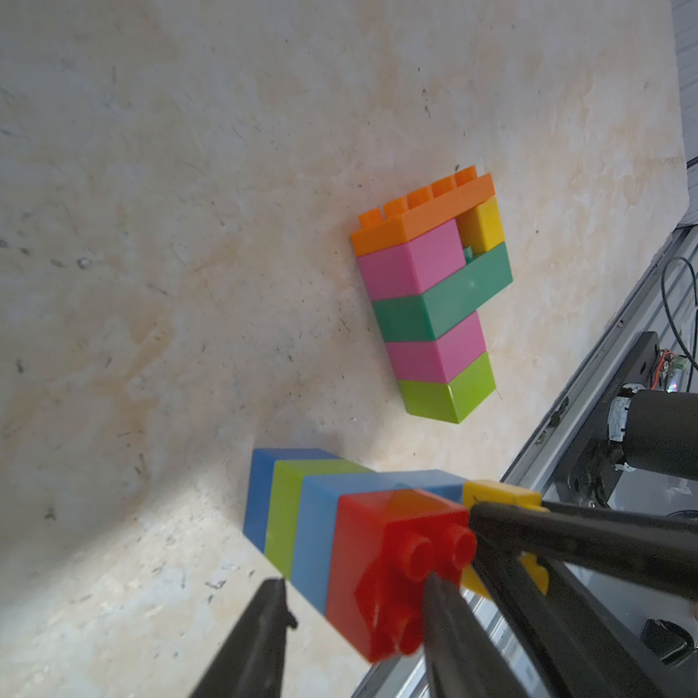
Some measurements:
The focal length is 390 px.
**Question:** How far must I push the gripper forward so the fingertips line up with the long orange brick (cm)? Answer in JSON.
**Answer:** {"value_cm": 10.2}

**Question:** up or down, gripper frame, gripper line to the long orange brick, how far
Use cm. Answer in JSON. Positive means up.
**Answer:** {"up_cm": 7.5}

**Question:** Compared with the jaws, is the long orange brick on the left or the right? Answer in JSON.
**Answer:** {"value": "right"}

